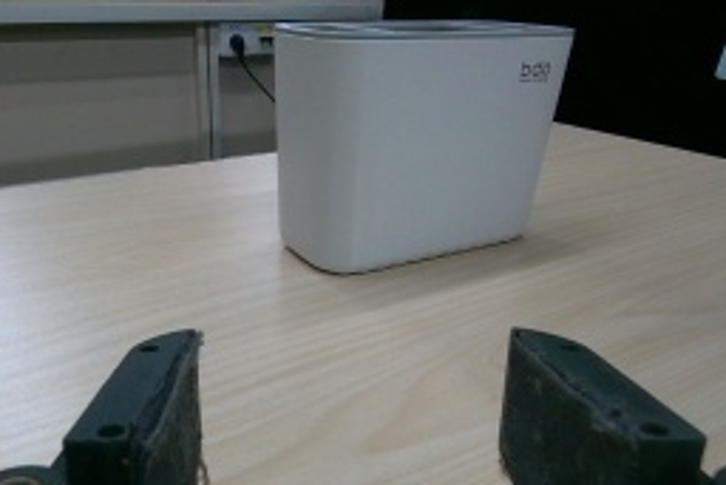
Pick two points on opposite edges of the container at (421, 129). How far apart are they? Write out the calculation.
Physical size ≈ 14.3 cm
Edges: (276, 147), (543, 147)
Size in the image = 543 - 276 = 267 px
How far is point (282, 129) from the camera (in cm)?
31.0
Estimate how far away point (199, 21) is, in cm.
151.2
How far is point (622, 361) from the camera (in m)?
0.250
